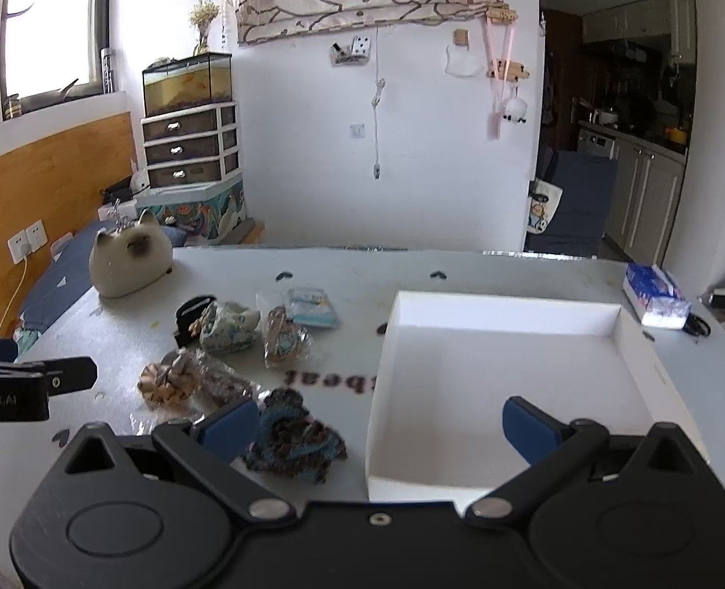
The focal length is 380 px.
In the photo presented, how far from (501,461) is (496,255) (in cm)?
44.7

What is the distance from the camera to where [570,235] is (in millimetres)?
1453

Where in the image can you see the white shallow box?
[508, 360]

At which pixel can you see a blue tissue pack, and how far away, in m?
[654, 296], 0.439 m

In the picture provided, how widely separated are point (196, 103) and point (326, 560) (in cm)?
141.0

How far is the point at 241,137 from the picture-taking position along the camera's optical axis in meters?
1.360

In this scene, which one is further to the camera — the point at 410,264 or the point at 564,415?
the point at 410,264

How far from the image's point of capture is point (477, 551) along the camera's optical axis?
4.4 cm

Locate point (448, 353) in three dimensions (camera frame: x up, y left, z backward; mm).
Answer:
(-71, -102, -441)

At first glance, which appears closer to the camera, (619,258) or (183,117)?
(183,117)

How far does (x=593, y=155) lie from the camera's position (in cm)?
125.6

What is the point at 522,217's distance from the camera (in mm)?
1409

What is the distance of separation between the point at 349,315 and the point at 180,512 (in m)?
0.475

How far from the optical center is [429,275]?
0.611 m

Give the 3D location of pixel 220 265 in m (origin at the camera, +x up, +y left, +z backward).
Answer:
(0.056, 0.267, -0.676)

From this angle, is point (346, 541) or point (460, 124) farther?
point (460, 124)

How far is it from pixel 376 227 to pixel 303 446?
128.2 centimetres

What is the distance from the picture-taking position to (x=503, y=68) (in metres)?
1.094

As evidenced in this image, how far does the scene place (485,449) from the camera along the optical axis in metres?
0.318
